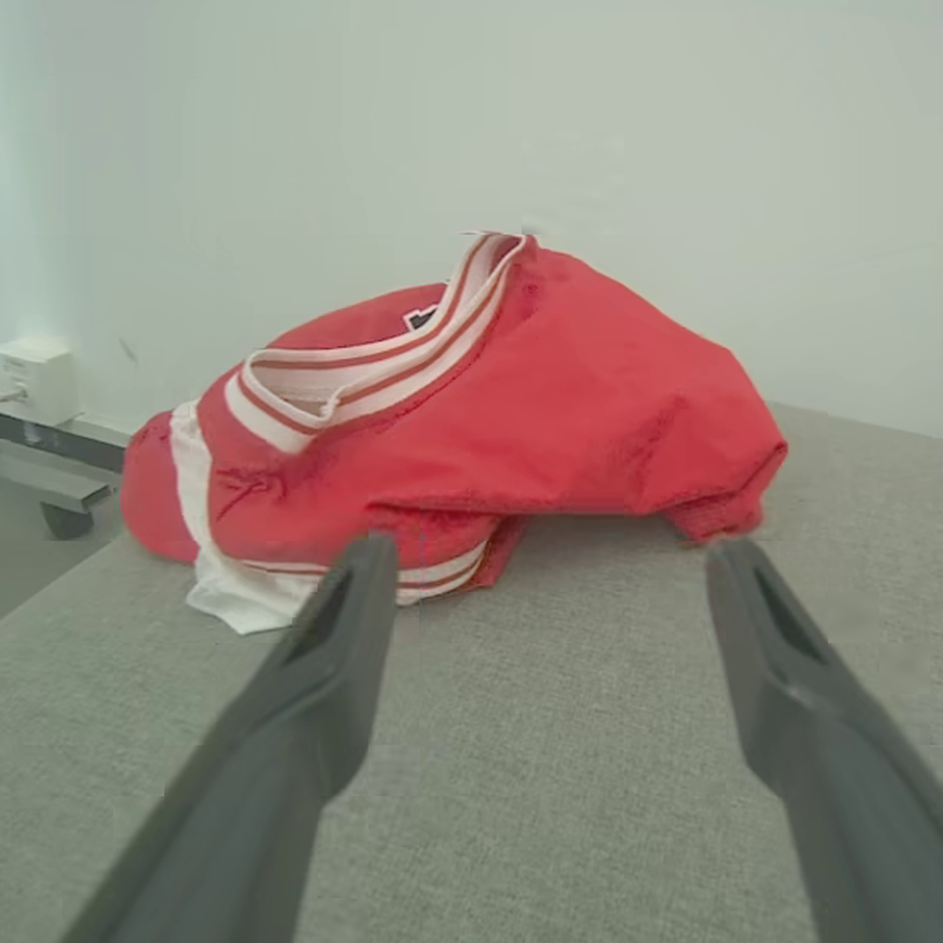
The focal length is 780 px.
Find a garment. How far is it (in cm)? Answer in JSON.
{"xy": [490, 409], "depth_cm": 31.4}
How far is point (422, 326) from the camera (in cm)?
36.6
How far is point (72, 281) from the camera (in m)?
0.937
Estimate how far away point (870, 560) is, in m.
0.351
